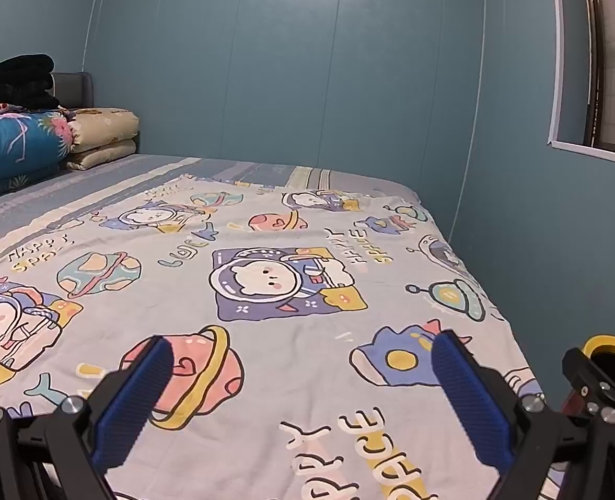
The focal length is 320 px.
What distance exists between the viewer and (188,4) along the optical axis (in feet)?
4.864

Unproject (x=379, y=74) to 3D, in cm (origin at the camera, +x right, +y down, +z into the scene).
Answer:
(39.6, -96.1, 154.4)

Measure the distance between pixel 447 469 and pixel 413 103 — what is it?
174.3cm

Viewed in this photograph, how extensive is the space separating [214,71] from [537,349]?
81.36 inches

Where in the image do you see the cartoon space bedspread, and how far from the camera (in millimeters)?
(208,289), 528 millimeters

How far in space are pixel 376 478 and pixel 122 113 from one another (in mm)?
2098

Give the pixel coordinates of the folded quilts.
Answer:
[9,148]

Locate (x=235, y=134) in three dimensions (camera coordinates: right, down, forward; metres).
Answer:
(-0.424, -0.682, 1.780)

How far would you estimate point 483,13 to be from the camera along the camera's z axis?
1.277m

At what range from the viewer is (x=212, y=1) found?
146.8 cm

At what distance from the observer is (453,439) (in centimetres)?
27.8

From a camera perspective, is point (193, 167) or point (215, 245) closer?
point (215, 245)

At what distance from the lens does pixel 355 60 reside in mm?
1535

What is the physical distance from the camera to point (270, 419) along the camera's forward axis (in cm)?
29.5

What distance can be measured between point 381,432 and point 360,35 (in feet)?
5.992

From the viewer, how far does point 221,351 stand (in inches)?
15.33

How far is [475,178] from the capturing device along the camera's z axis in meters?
1.524

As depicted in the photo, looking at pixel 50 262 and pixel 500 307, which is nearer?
pixel 50 262
